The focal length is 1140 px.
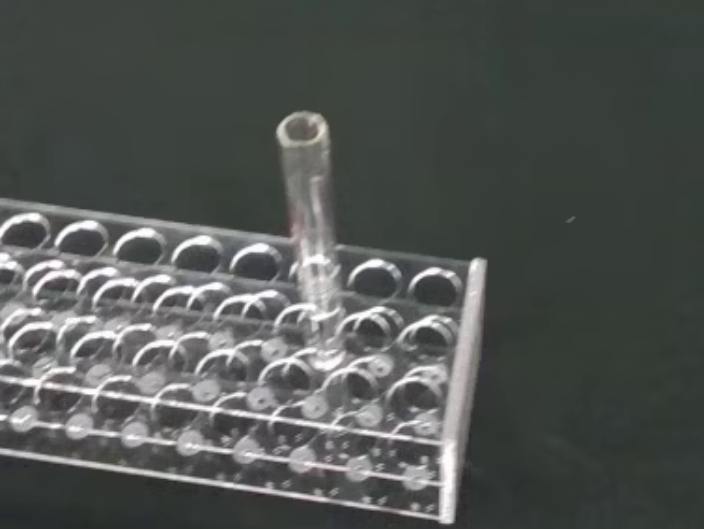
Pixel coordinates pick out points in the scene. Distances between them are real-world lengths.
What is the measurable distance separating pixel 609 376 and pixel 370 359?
115 millimetres

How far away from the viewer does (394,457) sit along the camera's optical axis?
462 mm

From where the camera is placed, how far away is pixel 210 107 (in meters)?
0.596

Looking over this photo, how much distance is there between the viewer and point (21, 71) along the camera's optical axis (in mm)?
615

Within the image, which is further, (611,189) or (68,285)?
(611,189)

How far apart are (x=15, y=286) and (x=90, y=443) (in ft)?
0.236

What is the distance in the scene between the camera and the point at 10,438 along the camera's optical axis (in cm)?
48.7

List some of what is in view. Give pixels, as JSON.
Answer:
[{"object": "clear plastic rack", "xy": [172, 352]}]

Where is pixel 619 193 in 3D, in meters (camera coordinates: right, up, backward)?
(0.131, 0.035, -0.554)

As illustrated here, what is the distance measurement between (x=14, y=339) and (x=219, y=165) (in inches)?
5.82

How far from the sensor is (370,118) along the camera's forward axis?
0.589 metres

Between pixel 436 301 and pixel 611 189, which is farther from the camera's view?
pixel 611 189

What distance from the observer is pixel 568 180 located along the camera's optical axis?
1.836 feet

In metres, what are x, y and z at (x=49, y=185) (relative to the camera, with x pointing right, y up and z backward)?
(-0.147, 0.038, -0.569)

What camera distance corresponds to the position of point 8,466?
0.482m

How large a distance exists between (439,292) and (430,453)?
64mm

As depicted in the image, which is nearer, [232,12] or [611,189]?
[611,189]

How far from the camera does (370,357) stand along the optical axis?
0.448 meters
